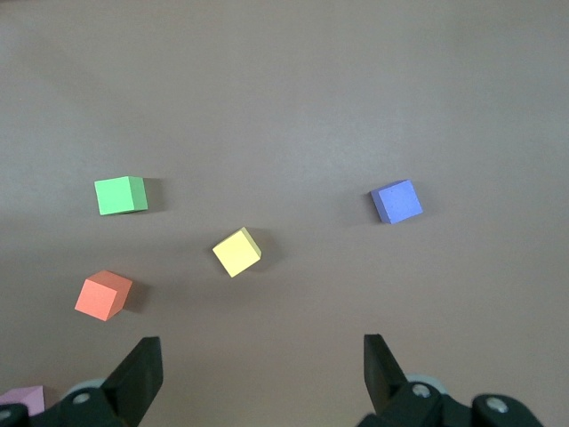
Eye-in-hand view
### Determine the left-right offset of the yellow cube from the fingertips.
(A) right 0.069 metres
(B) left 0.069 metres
(B) left 0.069 metres

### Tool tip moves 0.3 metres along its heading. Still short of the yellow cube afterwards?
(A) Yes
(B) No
(A) Yes

